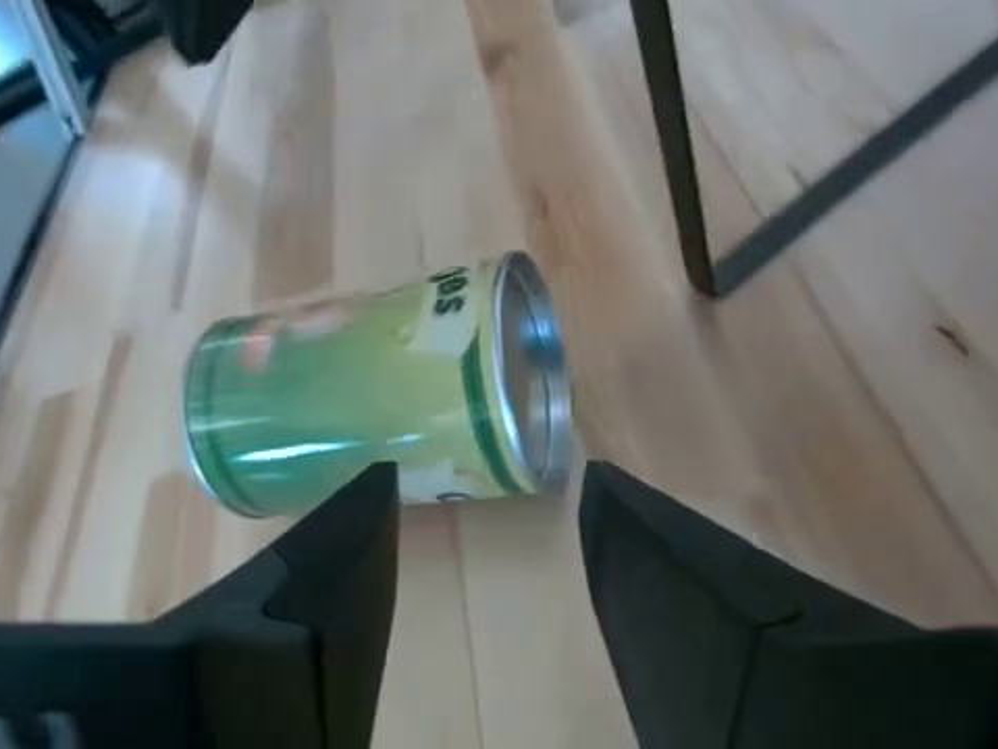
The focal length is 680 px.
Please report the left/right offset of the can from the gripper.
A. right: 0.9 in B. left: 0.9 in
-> B
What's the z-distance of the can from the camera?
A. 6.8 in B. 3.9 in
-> A
